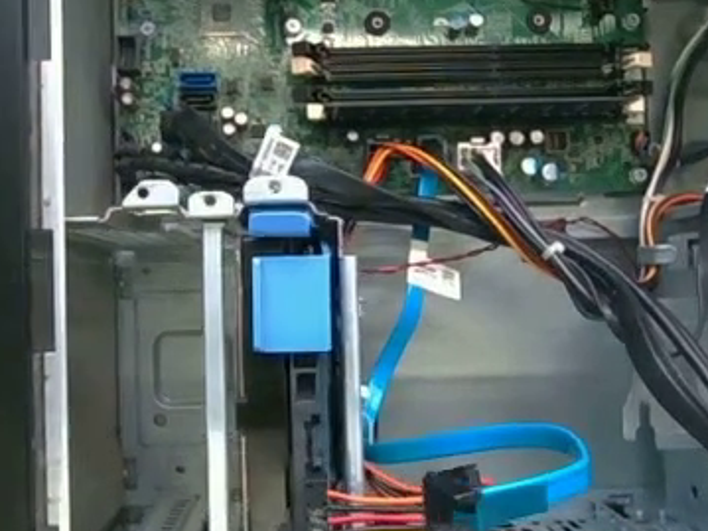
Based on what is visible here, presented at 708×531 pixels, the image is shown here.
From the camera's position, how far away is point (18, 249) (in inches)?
7.58

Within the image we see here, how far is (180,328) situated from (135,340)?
22 mm

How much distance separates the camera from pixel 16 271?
0.193 m

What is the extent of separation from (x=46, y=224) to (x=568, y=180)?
0.244m

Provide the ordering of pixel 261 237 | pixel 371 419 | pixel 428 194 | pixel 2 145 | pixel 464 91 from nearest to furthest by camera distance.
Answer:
pixel 2 145, pixel 261 237, pixel 371 419, pixel 428 194, pixel 464 91

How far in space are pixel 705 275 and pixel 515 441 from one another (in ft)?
0.359

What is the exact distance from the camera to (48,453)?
0.198m

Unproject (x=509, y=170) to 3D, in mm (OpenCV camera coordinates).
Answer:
(71, -43, 358)

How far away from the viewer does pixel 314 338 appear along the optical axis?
213 mm

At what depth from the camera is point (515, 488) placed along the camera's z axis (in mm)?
175

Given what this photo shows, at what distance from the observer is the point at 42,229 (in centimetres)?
19.8

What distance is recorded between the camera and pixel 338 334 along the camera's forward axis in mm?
224

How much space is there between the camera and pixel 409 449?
0.834 feet

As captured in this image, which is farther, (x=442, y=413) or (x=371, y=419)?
(x=442, y=413)

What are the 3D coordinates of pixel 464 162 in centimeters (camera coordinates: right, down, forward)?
(4.7, -4.4, 33.5)

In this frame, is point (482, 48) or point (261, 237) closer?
point (261, 237)

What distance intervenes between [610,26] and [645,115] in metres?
0.044

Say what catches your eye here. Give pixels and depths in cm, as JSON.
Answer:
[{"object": "disk", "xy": [312, 449], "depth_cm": 21.8}]
